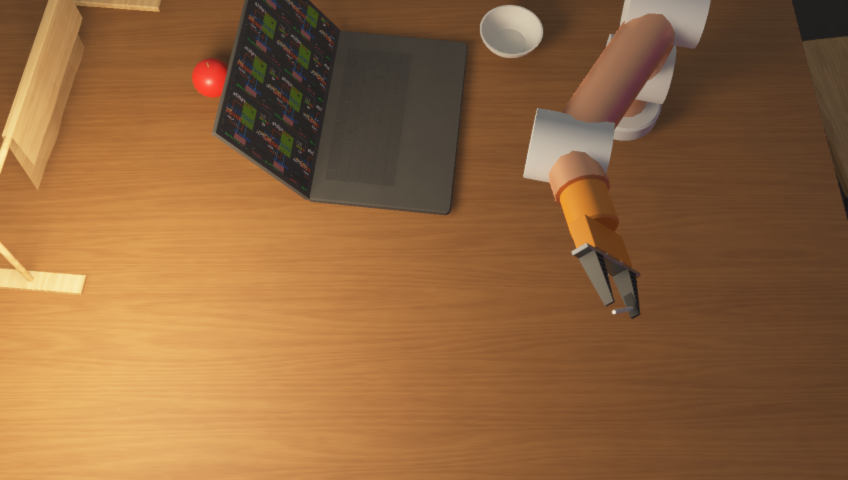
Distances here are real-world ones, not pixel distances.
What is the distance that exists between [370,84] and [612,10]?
46.5cm

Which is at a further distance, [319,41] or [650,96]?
[319,41]

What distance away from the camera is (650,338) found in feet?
4.409

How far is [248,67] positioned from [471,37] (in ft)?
1.406

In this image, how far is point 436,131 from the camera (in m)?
1.485

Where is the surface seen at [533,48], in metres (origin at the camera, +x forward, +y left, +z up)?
(1.533, -0.187, 0.326)

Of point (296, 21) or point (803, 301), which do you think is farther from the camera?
point (296, 21)

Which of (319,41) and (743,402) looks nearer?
(743,402)

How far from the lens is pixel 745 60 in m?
1.573

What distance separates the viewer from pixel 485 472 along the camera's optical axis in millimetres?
1254

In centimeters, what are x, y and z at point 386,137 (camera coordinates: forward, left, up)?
(147.8, 6.2, 16.8)

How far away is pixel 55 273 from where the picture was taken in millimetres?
1364

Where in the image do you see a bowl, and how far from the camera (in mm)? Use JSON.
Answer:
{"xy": [511, 31], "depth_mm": 1589}

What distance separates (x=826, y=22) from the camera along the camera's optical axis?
8.977ft

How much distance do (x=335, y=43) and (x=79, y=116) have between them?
1.464 feet

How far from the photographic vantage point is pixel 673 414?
1.293 metres

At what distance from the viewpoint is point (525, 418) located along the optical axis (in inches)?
50.71

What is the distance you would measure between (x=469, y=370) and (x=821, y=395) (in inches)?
20.20
